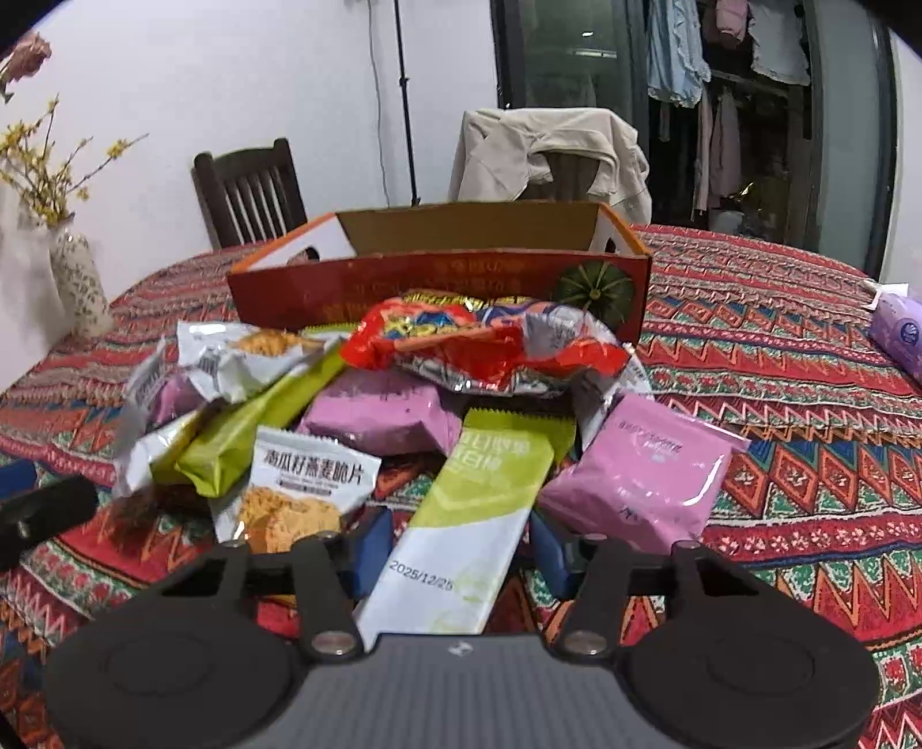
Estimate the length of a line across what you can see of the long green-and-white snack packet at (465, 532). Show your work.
Real size ≈ 4.1 cm
Endpoints: (416, 509), (513, 555)
Size in pixels = √((513 − 416)² + (555 − 509)²) = 107 px
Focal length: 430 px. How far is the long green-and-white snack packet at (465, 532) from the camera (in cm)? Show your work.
Distance = focal length × real size ÷ size in pixels = 430 × 4.1 ÷ 107 = 16.5 cm
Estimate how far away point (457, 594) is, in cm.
13.6
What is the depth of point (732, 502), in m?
0.175
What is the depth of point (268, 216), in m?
1.001
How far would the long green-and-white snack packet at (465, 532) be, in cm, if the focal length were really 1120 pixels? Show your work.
Distance = focal length × real size ÷ size in pixels = 1120 × 4.1 ÷ 107 = 42.9 cm
